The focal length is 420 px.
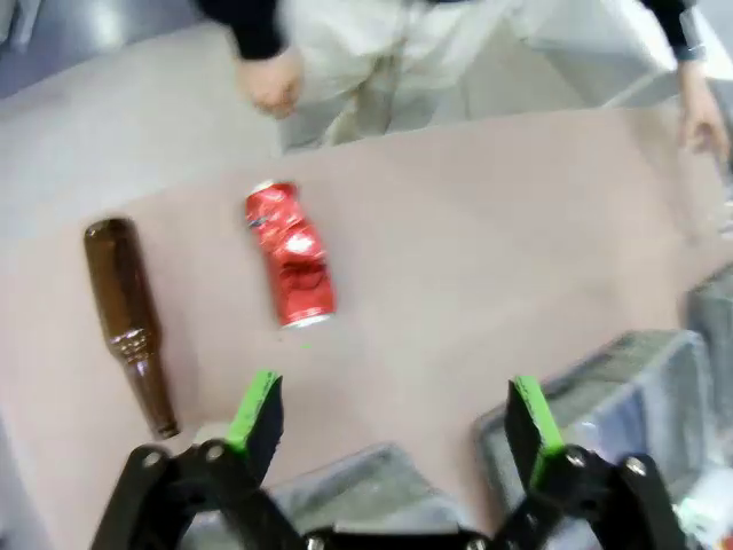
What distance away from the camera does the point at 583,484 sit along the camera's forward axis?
3.22 inches

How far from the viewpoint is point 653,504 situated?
0.221 ft

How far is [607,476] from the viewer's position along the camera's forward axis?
8.3 cm

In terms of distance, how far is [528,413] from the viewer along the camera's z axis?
0.369 ft

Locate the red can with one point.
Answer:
(289, 256)

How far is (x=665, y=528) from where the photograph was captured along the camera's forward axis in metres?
0.060

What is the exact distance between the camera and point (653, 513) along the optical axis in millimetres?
65
